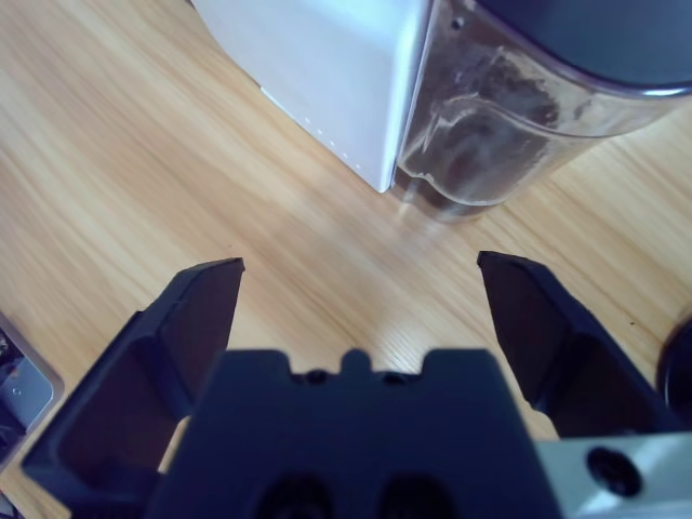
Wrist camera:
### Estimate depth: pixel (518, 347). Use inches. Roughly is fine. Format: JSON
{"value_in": 4}

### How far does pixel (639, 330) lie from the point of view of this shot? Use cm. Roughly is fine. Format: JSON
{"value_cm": 23}

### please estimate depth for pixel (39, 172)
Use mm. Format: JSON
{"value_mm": 251}

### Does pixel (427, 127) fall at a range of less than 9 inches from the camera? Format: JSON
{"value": true}

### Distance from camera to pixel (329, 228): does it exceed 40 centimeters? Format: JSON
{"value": false}

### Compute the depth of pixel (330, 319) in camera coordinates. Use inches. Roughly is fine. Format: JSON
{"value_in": 9}

